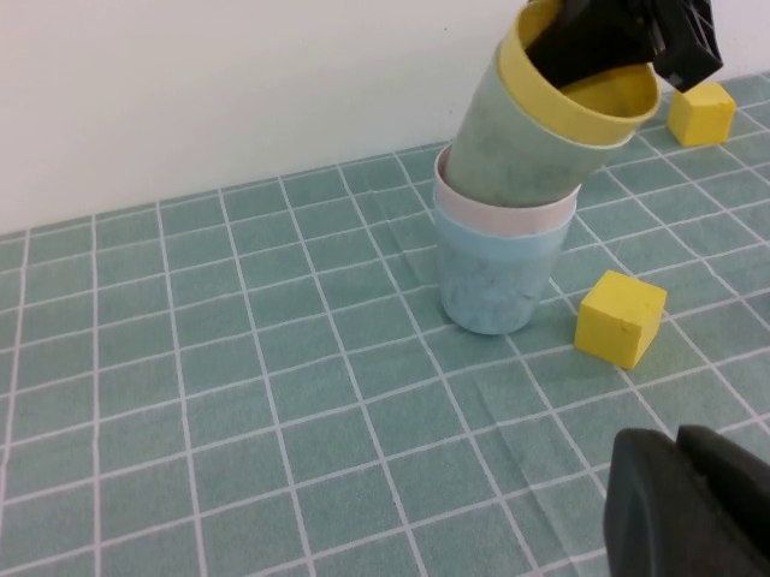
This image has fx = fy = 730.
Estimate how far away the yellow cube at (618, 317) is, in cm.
42.0
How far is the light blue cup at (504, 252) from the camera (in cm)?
42.7
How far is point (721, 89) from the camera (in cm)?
58.9
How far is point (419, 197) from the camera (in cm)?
56.8
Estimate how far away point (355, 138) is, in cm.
60.8
